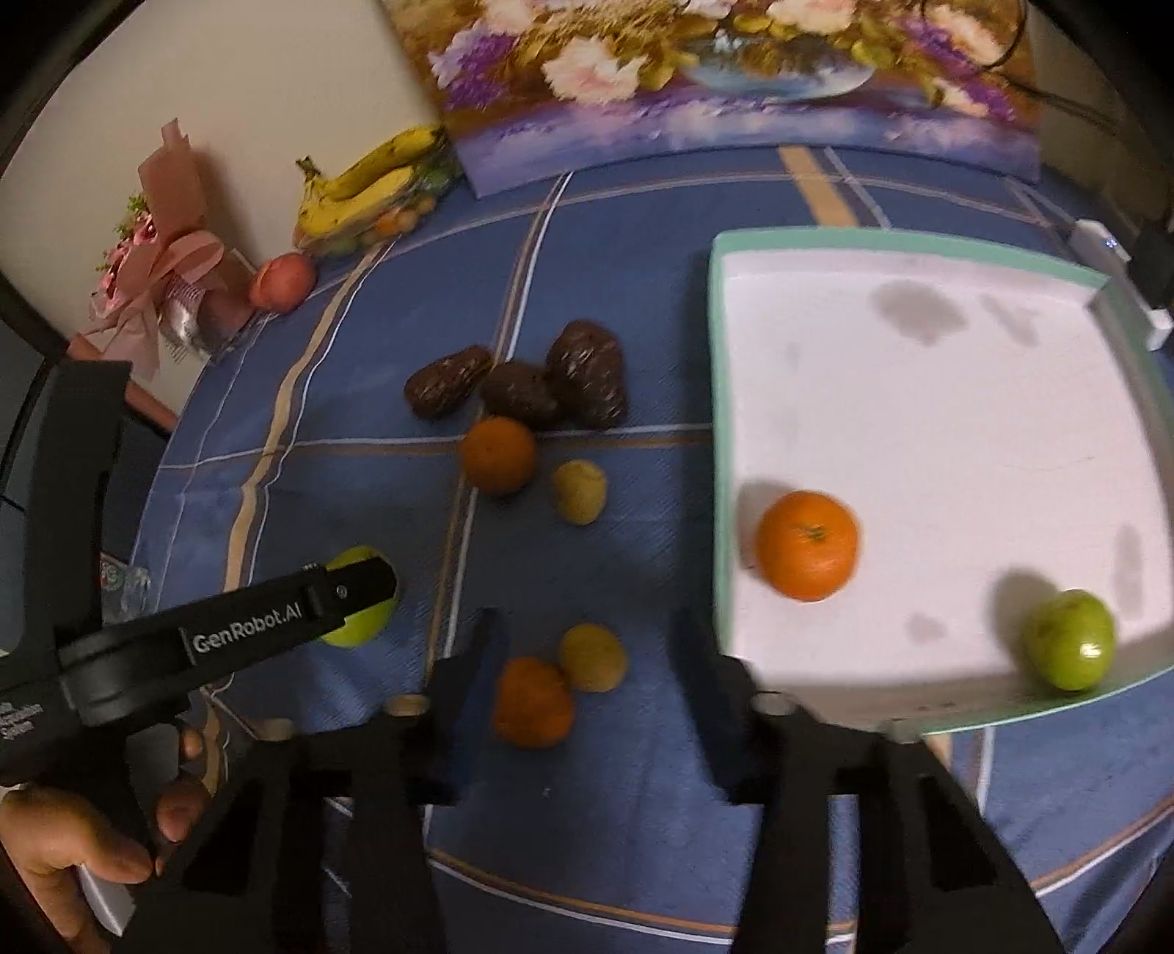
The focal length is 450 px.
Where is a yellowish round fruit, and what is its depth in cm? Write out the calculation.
Pixel: (592, 657)
Opposite edges: (564, 672), (621, 644)
Size in the image = sqrt((621 - 564)^2 + (672 - 644)^2) = 64 px
Real size ≈ 2.3 cm
Depth = focal length * real size / size in the image = 450 * 2.3 / 64 = 16.2 cm
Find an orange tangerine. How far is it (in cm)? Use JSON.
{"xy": [808, 545], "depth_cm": 13.0}
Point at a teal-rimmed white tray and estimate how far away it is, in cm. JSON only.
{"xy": [954, 410], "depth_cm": 15.2}
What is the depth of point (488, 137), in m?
0.31
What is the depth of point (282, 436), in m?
0.31
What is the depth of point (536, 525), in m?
0.20
